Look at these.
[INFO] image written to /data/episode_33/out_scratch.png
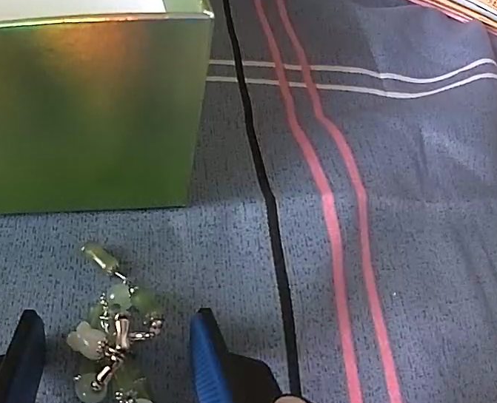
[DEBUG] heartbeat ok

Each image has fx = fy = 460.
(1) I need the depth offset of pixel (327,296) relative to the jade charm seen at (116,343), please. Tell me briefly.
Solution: Pixel (327,296) is 0.030 meters farther back.
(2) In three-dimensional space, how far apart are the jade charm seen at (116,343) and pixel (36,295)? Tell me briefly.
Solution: 0.032 meters or so.
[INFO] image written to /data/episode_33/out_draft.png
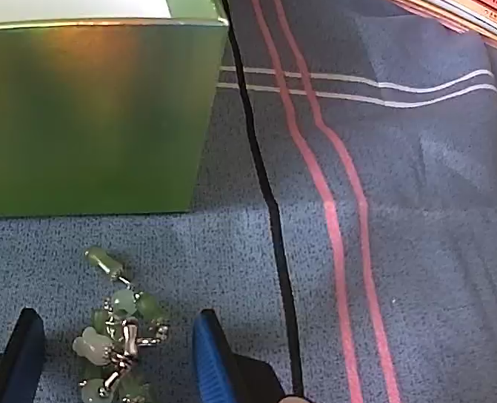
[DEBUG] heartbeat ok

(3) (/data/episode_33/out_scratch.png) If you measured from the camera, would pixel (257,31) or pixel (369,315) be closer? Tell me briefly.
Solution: Pixel (369,315).
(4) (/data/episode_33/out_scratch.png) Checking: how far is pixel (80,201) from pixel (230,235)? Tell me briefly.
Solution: The distance is about 0.052 meters.
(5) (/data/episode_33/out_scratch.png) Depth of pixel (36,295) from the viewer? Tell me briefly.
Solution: That's 0.127 meters.
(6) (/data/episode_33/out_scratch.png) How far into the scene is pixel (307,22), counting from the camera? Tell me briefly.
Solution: Roughly 0.263 meters from the viewpoint.
